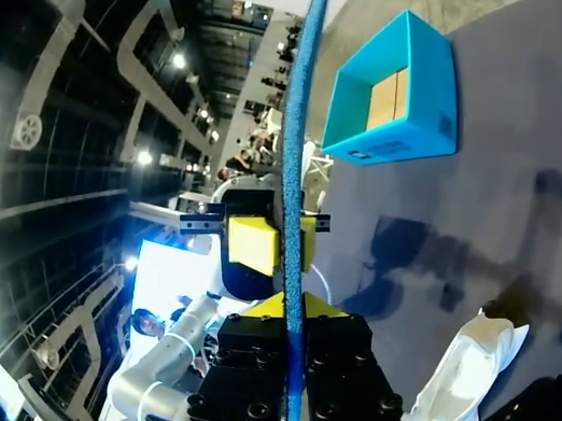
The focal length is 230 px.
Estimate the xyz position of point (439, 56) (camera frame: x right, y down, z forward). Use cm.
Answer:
(31.8, -31.8, 29.6)

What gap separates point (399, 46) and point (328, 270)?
71.3cm

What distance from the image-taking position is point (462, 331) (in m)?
0.160

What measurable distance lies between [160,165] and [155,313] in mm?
6336

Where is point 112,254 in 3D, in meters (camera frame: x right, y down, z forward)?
(-5.029, 1.296, 5.278)

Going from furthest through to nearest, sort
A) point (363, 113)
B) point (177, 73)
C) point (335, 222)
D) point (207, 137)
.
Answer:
point (207, 137)
point (177, 73)
point (335, 222)
point (363, 113)

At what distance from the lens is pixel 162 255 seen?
1.684m

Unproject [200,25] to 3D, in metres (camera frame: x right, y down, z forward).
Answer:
(-2.845, -6.207, 5.386)

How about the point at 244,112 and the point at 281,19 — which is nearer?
the point at 281,19

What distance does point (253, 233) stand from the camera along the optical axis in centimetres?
11.7

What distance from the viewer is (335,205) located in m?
0.798

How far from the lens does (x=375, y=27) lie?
2147 millimetres

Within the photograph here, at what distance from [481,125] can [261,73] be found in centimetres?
763.9

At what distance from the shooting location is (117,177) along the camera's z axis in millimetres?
5096

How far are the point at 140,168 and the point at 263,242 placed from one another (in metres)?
7.322

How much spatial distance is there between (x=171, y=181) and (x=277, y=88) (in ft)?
15.226

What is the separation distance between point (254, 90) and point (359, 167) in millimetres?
7286

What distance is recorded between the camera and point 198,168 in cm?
734.3

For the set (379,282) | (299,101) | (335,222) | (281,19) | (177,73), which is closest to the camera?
(299,101)

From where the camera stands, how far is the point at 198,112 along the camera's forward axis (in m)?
7.239

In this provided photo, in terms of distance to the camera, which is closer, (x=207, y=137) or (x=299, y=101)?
(x=299, y=101)

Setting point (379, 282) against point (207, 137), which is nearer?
point (379, 282)

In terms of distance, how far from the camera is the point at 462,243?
281 mm
